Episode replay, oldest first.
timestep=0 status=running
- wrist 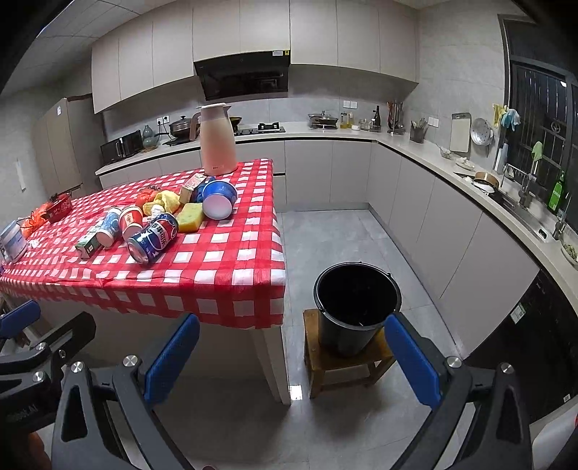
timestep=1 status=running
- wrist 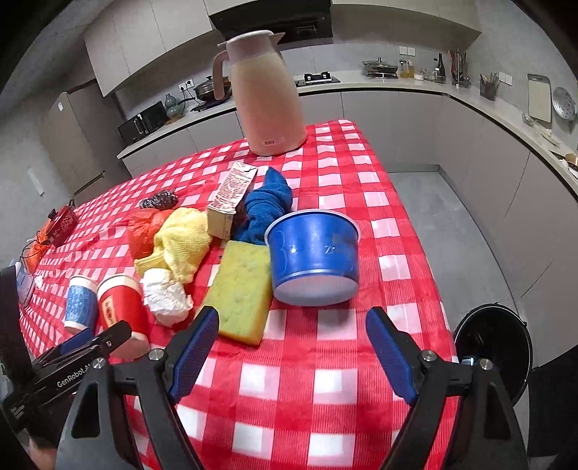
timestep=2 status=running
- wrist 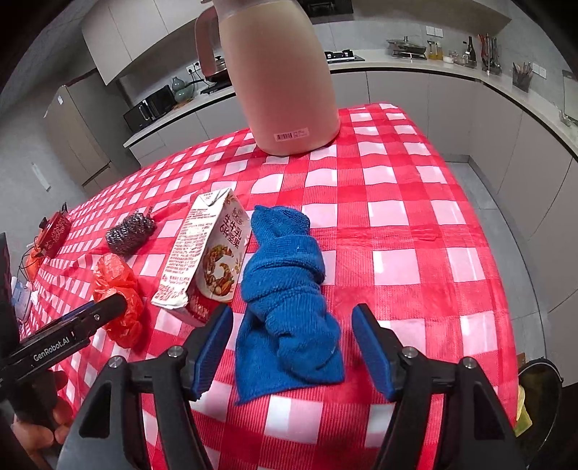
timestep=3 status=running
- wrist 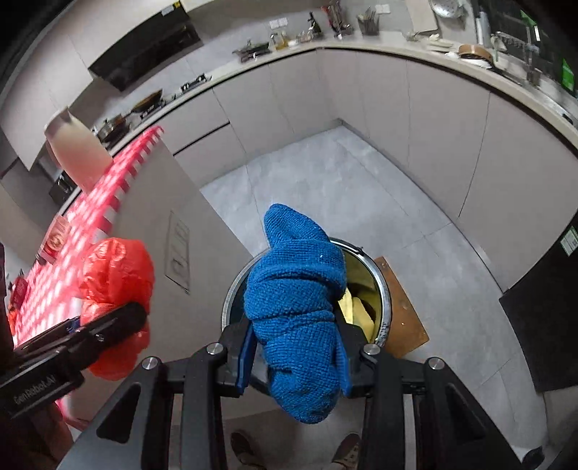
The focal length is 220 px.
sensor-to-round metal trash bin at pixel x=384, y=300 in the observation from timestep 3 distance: 0.261 meters
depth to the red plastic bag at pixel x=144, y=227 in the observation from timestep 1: 0.269 meters
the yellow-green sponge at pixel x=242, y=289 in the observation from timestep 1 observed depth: 0.202 meters
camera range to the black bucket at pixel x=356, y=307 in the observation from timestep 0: 0.725 meters
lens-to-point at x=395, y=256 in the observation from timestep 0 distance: 1.695 meters
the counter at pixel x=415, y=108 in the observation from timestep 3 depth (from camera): 0.764 meters
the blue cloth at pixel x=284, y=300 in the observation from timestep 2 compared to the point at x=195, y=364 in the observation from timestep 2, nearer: The point at x=195, y=364 in the observation from timestep 2
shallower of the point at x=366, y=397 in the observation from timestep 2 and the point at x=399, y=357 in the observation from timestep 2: The point at x=399, y=357 in the observation from timestep 2
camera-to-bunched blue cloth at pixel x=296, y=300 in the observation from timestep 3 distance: 0.092 meters
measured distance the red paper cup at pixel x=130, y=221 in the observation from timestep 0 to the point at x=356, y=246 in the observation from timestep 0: 1.679 meters
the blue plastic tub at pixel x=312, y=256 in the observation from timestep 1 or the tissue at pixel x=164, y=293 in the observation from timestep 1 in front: The blue plastic tub
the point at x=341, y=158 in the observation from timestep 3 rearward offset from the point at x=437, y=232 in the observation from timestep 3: 0.527 meters
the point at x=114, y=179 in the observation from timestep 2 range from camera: 1.545 meters
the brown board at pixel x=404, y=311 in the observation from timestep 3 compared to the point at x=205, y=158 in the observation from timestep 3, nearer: The brown board at pixel x=404, y=311 in the observation from timestep 3
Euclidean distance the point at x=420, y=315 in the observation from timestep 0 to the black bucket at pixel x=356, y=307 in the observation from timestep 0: 0.831 meters
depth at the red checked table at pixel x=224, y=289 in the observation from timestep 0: 0.329 meters
